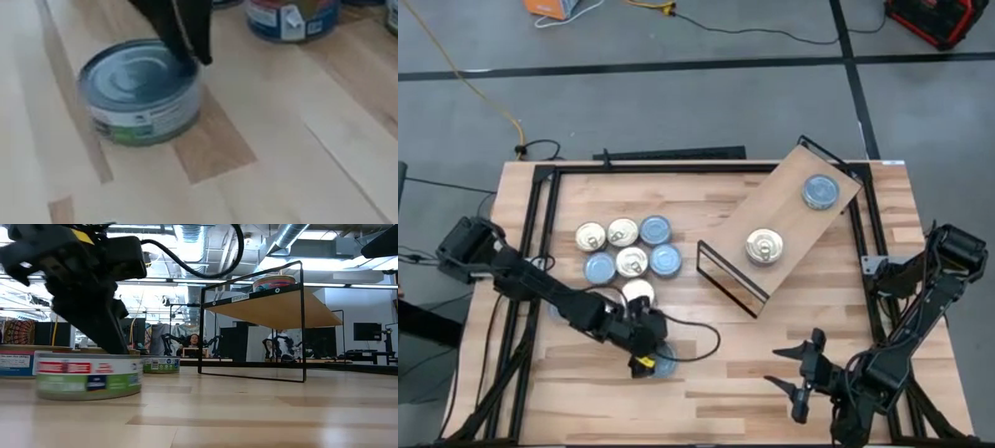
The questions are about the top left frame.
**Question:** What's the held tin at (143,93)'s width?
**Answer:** 0.078 m.

